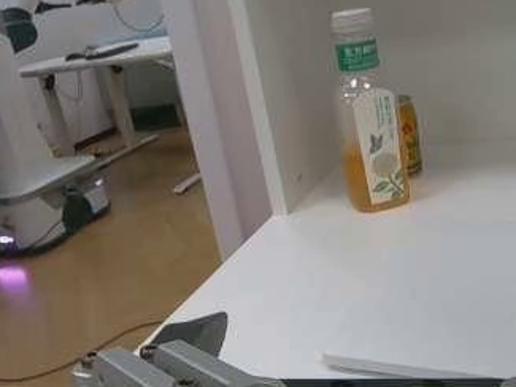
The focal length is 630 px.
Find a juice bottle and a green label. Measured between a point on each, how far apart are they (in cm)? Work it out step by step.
Juice bottle: at (369, 110), depth: about 61.5 cm
Green label: at (356, 57), depth: about 61.2 cm
Offset in the image plane: about 5.3 cm
Depth offset = 61.5 - 61.2 = 0.3 cm
Distance = sqrt(offset in the image plane^2 + depth offset^2) = sqrt(5.3^2 + 0.3^2) = 5.3 cm
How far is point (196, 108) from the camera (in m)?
0.953
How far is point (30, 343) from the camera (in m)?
2.045
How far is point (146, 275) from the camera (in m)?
2.407
